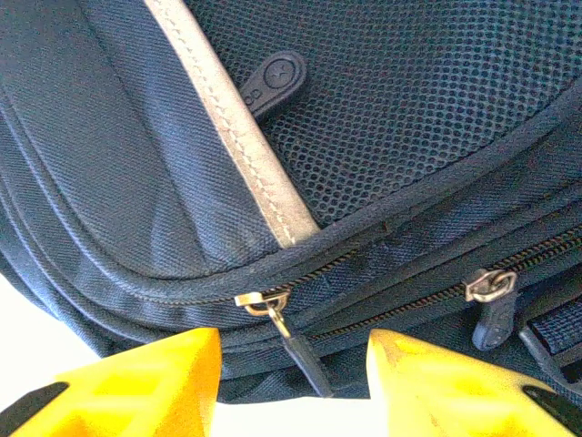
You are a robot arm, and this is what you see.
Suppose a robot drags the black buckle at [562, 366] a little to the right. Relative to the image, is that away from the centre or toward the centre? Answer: Away from the centre
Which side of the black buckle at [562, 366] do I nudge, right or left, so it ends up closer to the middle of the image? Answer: Right
